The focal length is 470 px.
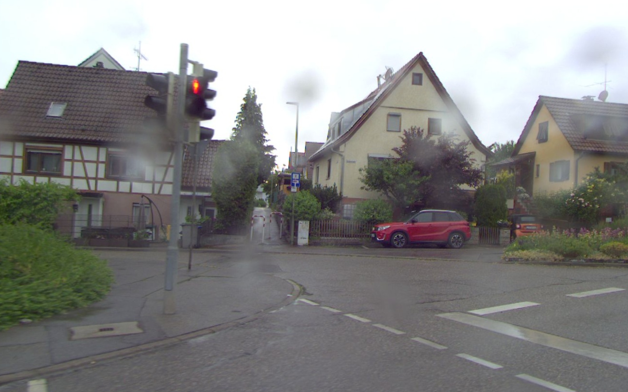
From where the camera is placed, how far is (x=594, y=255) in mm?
13279

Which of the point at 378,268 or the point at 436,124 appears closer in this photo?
the point at 378,268

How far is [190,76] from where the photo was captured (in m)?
6.31

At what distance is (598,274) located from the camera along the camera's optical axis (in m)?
10.8

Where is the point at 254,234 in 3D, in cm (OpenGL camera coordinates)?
(-289, -179, -2283)

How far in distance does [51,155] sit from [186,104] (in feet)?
68.6

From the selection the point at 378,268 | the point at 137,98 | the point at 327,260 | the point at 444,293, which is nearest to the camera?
the point at 444,293

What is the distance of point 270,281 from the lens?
9.17 metres

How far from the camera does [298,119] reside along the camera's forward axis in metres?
21.1

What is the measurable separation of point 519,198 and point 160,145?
2163 centimetres

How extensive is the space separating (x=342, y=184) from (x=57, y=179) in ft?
47.6

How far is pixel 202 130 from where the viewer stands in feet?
21.4

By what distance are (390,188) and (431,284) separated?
14.2 m

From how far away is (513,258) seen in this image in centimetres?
1420

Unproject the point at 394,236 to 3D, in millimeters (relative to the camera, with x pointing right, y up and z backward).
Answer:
(3344, -1615, -19875)

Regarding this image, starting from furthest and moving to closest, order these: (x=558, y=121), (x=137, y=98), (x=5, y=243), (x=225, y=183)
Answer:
(x=558, y=121) → (x=137, y=98) → (x=225, y=183) → (x=5, y=243)

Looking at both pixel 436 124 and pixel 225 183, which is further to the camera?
pixel 436 124

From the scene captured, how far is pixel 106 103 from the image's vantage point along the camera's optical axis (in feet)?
81.5

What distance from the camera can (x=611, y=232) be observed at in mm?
14959

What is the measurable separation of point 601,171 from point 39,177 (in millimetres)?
28482

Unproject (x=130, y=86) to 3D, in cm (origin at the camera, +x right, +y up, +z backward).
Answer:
(-1012, 581, -2590)

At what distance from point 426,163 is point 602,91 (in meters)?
16.6

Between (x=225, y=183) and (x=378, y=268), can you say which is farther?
(x=225, y=183)
